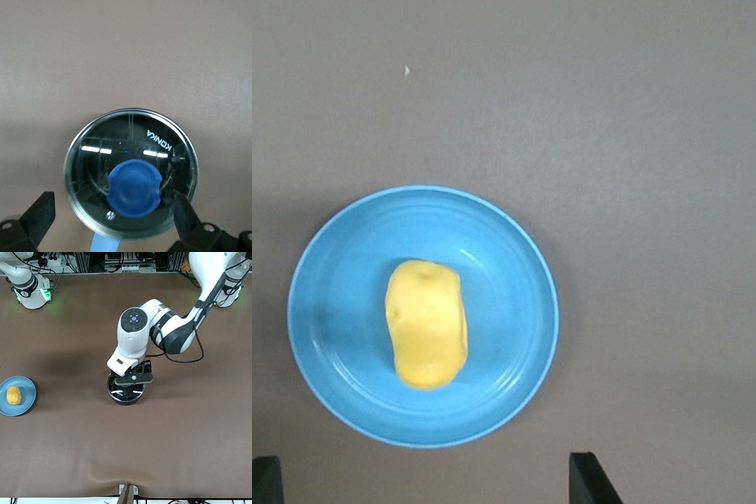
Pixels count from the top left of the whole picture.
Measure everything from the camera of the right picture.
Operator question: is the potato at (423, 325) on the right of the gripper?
no
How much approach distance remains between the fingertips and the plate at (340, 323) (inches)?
8.1 in or so.
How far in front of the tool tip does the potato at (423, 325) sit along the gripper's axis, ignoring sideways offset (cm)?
Looks like 15.5 cm.
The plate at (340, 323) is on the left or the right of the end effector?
Left for the plate at (340, 323).
